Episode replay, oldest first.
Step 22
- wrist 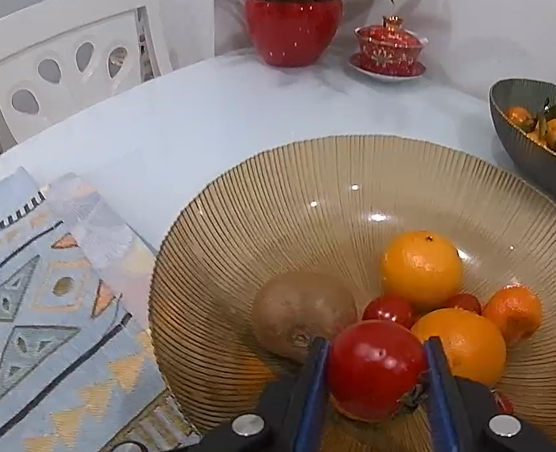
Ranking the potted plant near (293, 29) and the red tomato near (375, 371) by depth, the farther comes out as the potted plant.
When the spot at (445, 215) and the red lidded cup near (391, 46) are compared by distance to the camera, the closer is the spot at (445, 215).
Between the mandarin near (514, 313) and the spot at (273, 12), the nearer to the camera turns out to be the mandarin near (514, 313).
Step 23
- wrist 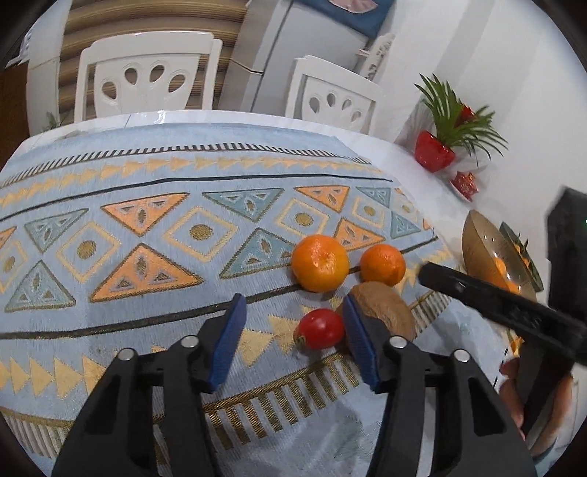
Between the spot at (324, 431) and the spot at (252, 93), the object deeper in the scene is the spot at (252, 93).
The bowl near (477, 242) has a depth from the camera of 25.7 cm.
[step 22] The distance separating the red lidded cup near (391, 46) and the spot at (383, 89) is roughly 6.9 cm.
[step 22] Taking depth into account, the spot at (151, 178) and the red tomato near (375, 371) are 34.3 cm apart.
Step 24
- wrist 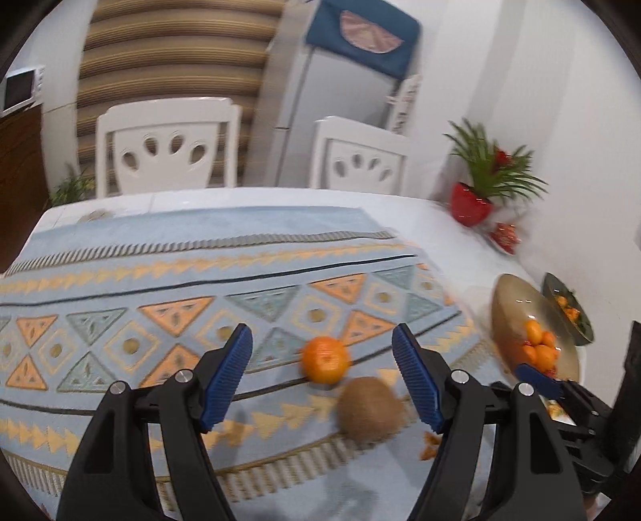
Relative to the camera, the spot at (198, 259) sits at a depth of 27.5 cm.
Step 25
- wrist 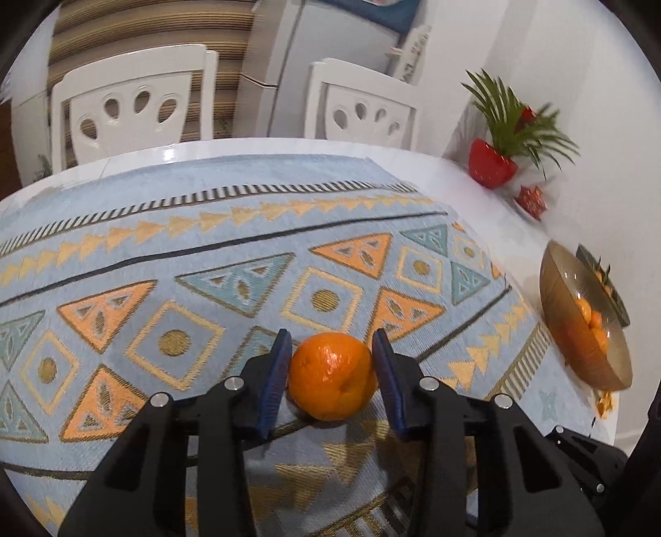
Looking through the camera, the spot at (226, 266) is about 16.5 cm away.
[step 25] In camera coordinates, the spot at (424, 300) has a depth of 19.8 cm.
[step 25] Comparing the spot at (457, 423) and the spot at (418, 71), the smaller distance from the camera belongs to the spot at (457, 423).
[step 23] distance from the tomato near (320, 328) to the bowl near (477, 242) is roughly 29.1 cm
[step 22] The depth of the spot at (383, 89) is 56.8 cm.
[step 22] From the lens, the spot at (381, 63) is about 54.8 cm away.
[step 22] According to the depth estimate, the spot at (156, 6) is 63.7 cm from the camera.
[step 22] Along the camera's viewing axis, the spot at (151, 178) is 39.4 cm out.
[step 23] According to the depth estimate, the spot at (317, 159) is 32.1 cm from the camera.
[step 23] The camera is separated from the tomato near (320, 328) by 13.2 cm.
